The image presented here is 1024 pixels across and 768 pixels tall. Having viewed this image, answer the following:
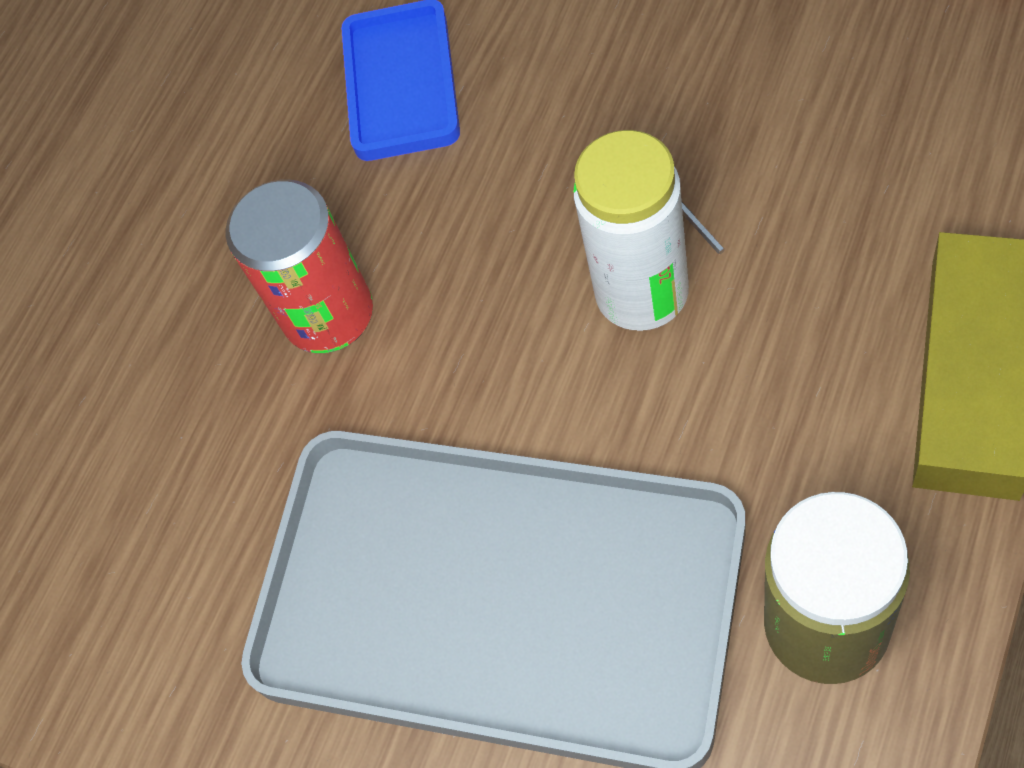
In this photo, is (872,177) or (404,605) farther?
(872,177)

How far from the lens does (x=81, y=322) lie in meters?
1.006

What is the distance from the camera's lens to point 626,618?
84.9 centimetres

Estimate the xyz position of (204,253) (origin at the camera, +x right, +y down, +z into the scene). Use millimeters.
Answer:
(-222, -94, 1015)

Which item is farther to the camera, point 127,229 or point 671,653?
point 127,229

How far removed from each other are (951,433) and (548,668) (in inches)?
10.90

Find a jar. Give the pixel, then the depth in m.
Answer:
(834, 586), 0.706 m

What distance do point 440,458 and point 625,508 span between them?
0.405ft

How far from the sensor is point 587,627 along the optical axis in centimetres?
85.0

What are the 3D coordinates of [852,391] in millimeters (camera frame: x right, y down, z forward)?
(216, 5, 892)

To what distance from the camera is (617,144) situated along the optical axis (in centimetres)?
82.2

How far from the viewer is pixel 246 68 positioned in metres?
1.083

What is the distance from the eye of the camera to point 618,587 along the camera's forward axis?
85.8 cm

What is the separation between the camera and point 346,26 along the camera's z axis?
3.506 ft

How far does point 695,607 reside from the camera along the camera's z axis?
2.772 feet

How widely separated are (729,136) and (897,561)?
388mm

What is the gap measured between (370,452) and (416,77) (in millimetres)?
303
